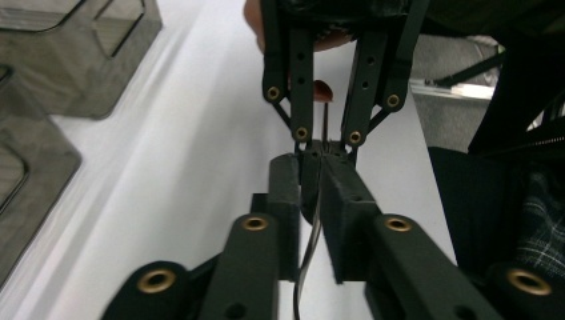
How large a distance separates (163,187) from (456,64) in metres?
1.550

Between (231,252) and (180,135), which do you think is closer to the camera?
(231,252)

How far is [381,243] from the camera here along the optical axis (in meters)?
0.064

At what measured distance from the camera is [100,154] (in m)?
0.212

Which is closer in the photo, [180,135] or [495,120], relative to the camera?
[180,135]

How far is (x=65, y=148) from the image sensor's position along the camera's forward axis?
188mm

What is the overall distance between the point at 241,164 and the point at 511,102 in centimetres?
35.1

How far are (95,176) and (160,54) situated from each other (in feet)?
0.478

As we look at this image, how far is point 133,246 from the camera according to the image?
174 mm

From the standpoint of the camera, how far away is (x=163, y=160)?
21.1cm

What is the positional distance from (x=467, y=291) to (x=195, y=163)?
0.189 metres

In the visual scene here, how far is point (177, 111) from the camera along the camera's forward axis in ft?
0.793

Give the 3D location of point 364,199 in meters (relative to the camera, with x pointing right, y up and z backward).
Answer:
(0.022, -0.010, -0.075)

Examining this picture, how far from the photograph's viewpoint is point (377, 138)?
235mm

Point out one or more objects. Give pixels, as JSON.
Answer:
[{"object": "rod", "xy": [308, 260]}]

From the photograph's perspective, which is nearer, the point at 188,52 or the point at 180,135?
the point at 180,135

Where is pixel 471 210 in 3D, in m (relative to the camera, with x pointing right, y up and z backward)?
(0.186, -0.050, -0.280)

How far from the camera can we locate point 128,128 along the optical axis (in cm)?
22.8
